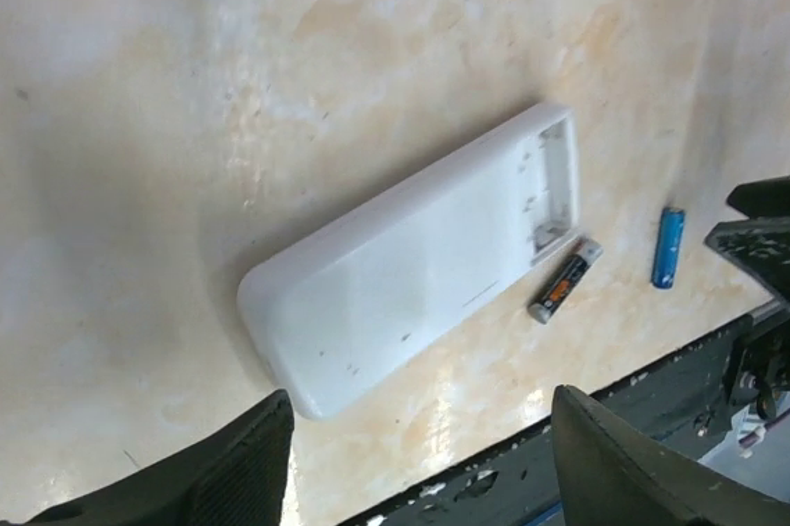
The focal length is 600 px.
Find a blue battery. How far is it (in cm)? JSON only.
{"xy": [672, 213], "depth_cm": 29.6}
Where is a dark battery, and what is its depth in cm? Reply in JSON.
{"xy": [540, 308], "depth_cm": 25.5}
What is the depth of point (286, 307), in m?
0.162
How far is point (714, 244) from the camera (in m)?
0.283
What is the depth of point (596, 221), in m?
0.267
